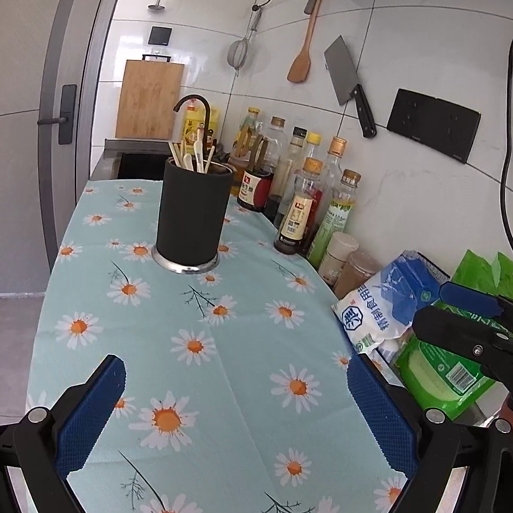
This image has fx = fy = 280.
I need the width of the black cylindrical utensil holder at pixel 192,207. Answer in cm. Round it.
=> Approximately 10 centimetres.
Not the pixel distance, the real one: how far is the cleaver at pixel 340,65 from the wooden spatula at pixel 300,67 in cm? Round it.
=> Approximately 18 centimetres.
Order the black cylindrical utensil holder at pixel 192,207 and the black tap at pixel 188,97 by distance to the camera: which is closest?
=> The black cylindrical utensil holder.
